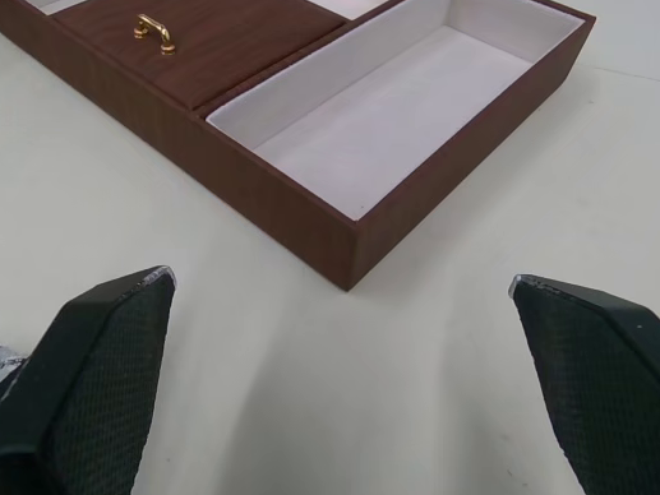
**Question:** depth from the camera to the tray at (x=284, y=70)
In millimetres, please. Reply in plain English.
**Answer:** From the lens, the tray at (x=284, y=70) is about 167mm away.

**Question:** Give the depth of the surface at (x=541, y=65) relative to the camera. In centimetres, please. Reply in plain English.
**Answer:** The distance from the camera to the surface at (x=541, y=65) is 18.2cm.

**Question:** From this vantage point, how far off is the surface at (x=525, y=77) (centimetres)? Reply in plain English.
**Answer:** From the lens, the surface at (x=525, y=77) is about 17.7cm away.

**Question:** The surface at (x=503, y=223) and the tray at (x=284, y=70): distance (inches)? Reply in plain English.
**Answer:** A string stretched from the surface at (x=503, y=223) to the tray at (x=284, y=70) would measure 3.5in.

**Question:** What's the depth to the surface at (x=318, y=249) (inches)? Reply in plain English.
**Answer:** In camera coordinates, the surface at (x=318, y=249) has a depth of 5.6in.

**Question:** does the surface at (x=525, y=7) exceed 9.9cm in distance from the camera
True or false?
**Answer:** True

